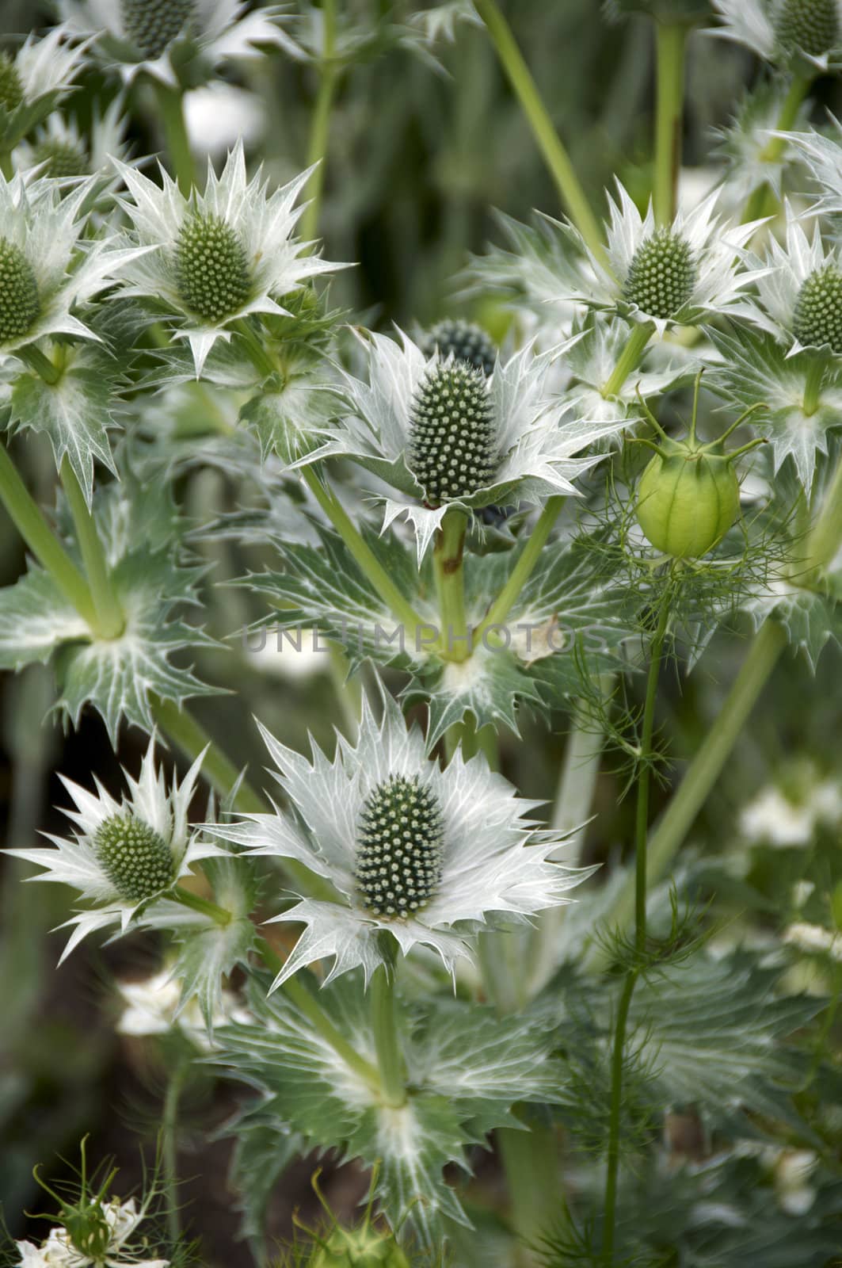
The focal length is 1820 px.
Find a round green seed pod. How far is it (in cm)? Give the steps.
Location: (687, 501)
Edges: (670, 555), (704, 452)
Size in pixels = √((704 − 670)² + (555 − 452)²) = 108 px
Physical size ≈ 2.5 cm
Distance = focal length × physical size ÷ size in pixels = 1820 × 2.5 ÷ 108 = 42.1 cm
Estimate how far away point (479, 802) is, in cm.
45.7
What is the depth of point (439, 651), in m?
0.487
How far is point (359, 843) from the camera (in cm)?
45.1
